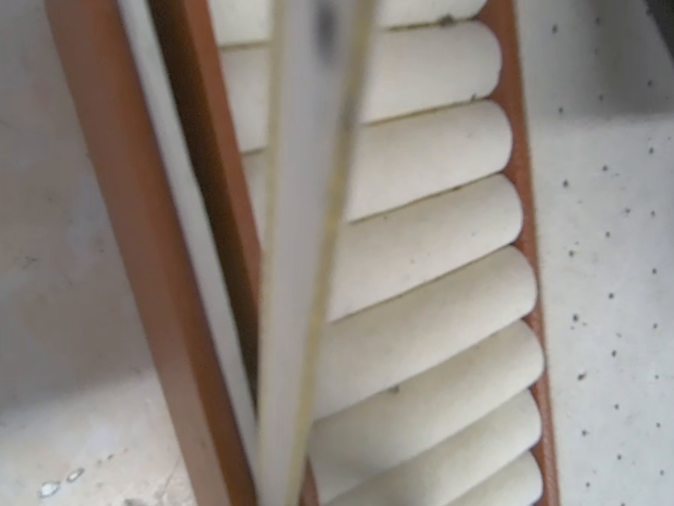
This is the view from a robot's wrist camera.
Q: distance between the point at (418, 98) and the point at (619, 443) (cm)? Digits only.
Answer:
9.9
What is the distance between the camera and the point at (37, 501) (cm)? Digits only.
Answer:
11.6
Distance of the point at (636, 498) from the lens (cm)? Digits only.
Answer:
13.4
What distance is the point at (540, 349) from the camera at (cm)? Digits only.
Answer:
11.0
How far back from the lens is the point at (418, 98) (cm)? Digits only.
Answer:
9.0
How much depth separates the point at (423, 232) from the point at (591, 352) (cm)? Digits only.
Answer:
2.6
